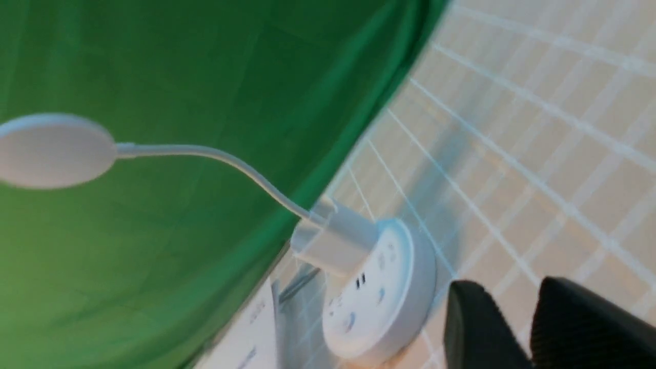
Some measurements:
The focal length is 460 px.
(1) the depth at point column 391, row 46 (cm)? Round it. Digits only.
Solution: 62
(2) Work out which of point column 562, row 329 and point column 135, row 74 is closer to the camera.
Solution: point column 562, row 329
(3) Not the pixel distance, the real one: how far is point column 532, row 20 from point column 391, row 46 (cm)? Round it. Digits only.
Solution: 21
